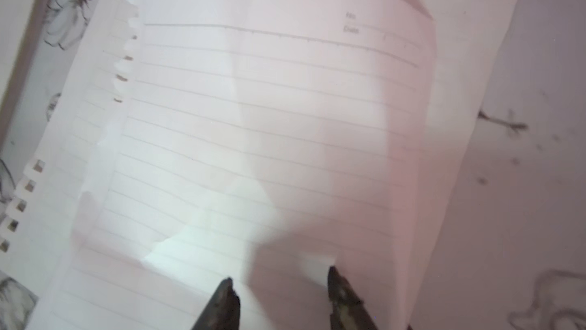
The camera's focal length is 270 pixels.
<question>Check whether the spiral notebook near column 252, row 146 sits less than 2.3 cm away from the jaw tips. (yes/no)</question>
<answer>no</answer>
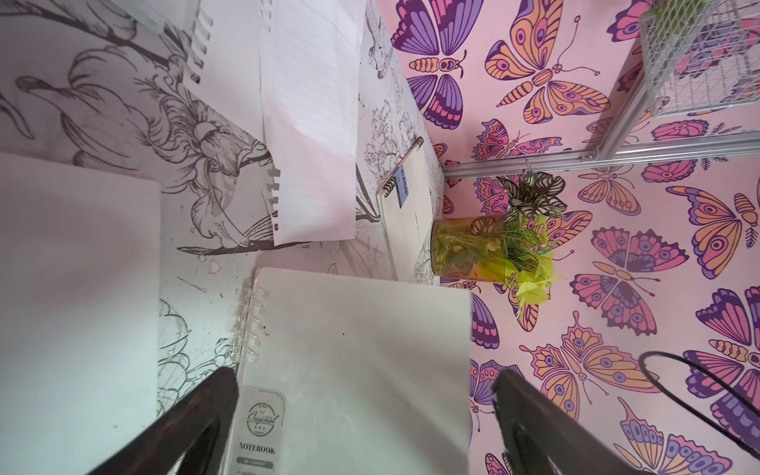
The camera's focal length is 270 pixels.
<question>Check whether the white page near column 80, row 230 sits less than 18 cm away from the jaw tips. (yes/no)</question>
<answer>yes</answer>
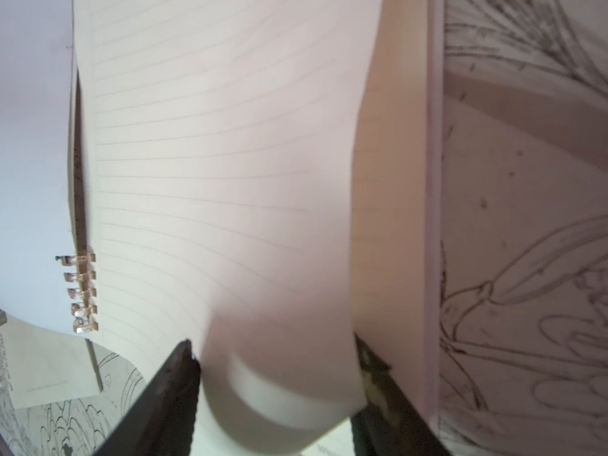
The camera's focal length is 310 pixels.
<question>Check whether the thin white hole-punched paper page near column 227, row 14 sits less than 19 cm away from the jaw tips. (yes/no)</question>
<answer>yes</answer>
